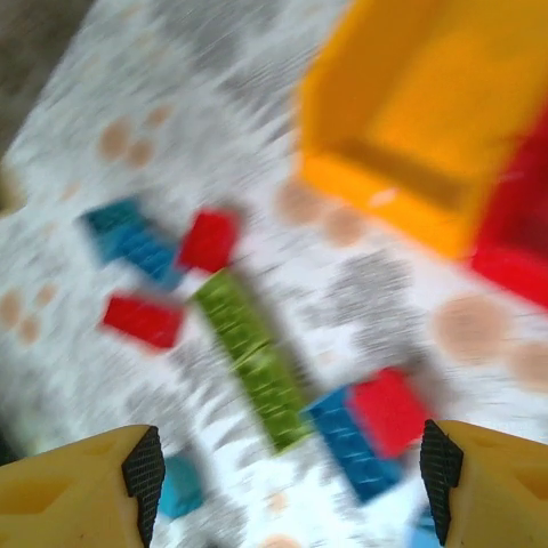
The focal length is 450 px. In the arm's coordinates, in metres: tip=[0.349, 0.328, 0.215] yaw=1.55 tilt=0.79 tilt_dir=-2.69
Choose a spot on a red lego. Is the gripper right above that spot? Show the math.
Red lego: pixel (391, 416)
Going straight down, the gripper lands at: (415, 406)
Gap right in the image: about -0.014 m
Gap up in the image: about -0.005 m
Image right, in the arm's axes = (cos(yaw), sin(yaw)) = (cos(1.55), sin(1.55)) = (0.021, 1.000)
Image up, in the arm's axes = (-sin(yaw), cos(yaw)) = (-1.000, 0.021)
Move = gap right * image right + gap up * image up = -0.014 * (0.021, 1.000) + (-0.005) * (-1.000, 0.021) = (0.005, -0.014) m
Target = tip + move = (0.349, 0.328) + (0.005, -0.014) = (0.354, 0.314) m
Length of the move = sqrt(0.005^2 + (-0.014)^2) = 0.015 m
Lined up (within 0.02 m)? 0.015 < 0.02, so yes
